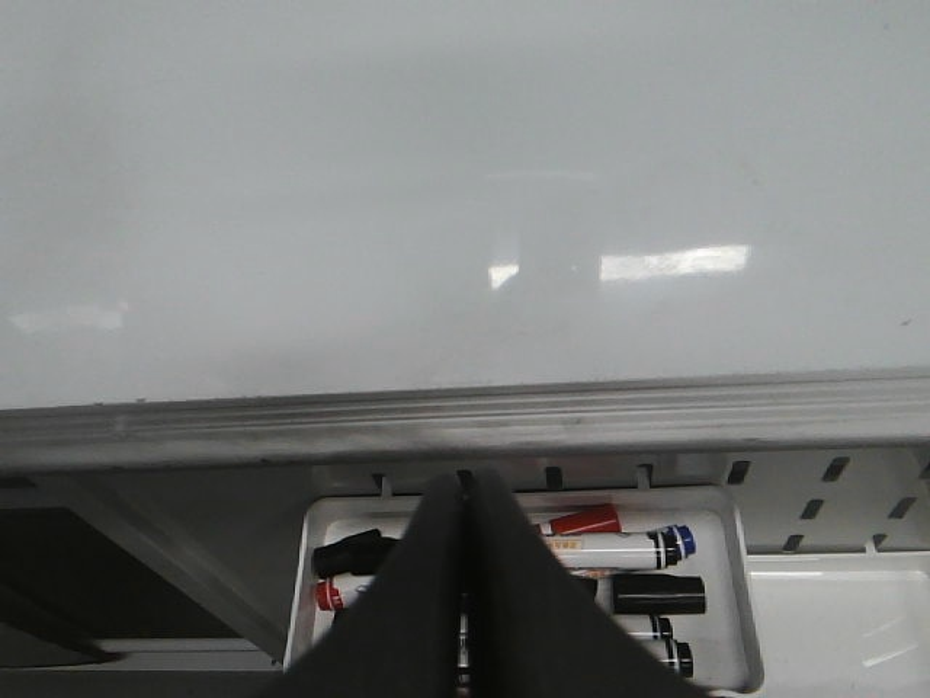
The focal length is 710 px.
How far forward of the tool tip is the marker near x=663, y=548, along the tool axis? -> 6.4 in
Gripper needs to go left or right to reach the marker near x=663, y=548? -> right
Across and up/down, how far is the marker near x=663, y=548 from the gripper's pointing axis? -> right 3.4 in; down 5.1 in
